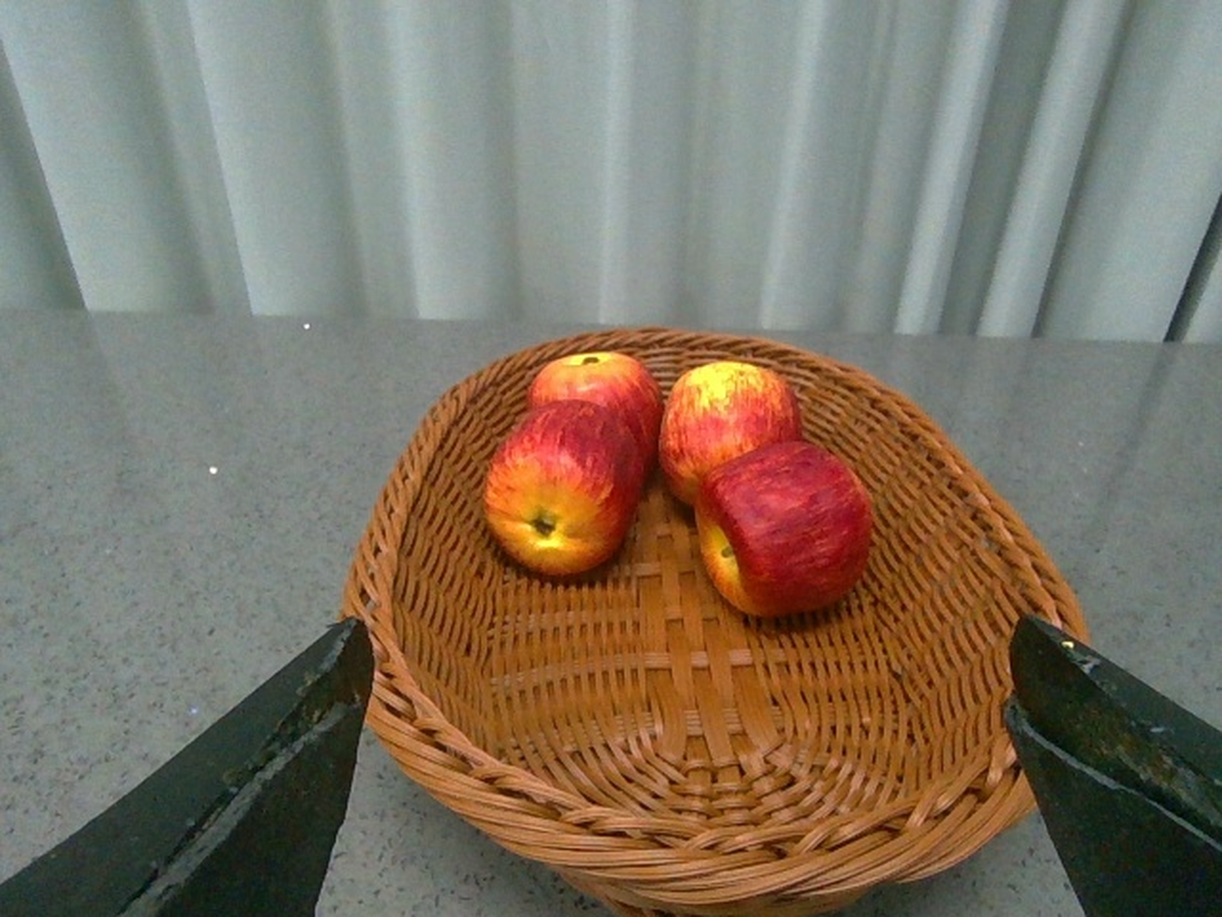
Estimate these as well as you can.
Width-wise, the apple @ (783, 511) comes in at seven centimetres.
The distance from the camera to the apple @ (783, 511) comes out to twenty-eight centimetres.
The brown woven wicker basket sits twenty-six centimetres from the camera.
